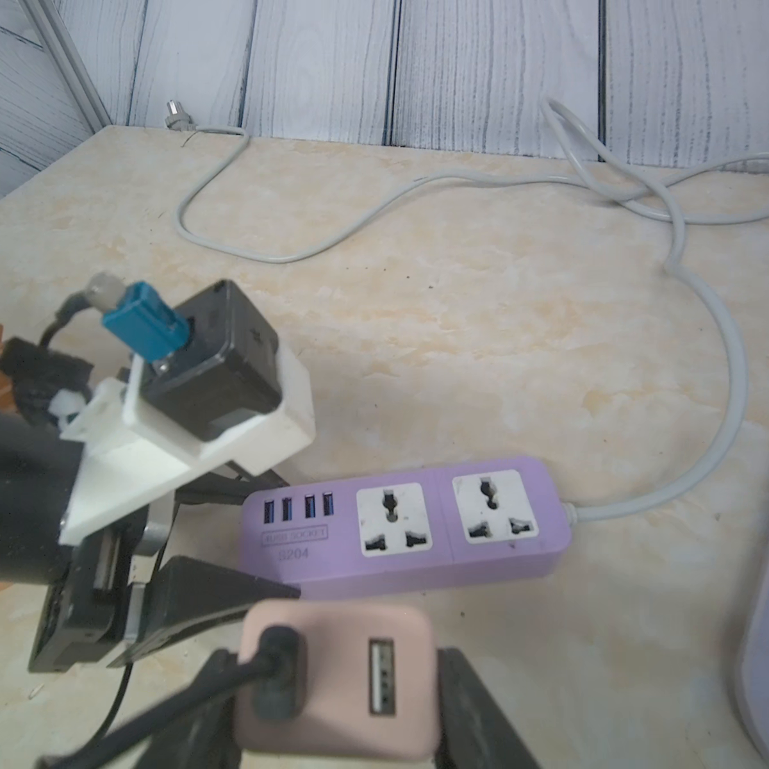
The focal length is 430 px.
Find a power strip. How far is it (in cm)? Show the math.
Pixel: (463, 524)
Opposite edges: (239, 551), (565, 512)
Apparent size = sqrt((565 - 239)^2 + (551 - 512)^2) = 328 px
True size: about 14.9 cm
Depth = focal length * true size / apparent size = 430 * 14.9 / 328 = 19.5 cm
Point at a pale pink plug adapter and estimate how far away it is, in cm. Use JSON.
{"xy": [369, 714], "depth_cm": 7.9}
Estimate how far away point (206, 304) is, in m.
0.122
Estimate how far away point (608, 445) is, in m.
0.239
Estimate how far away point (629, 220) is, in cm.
34.1
